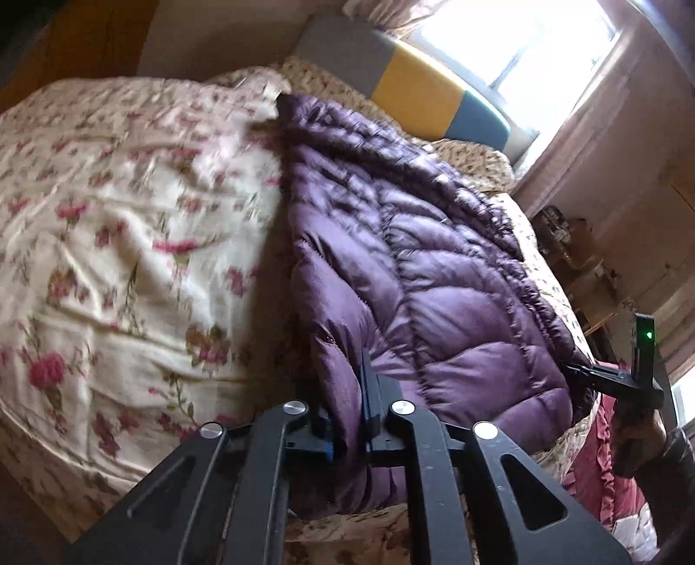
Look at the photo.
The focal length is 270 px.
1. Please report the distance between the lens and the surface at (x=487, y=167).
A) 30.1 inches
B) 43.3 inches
B
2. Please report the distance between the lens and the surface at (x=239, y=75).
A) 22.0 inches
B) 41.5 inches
A
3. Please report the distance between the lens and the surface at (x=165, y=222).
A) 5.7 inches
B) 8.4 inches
A
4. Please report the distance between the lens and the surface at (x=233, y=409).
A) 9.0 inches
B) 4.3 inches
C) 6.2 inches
B
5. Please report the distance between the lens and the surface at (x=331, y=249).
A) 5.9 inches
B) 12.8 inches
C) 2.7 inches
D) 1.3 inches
A
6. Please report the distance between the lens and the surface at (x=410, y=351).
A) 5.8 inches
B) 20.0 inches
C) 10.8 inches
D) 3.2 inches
A
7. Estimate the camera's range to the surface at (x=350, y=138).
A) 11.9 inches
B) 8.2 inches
A
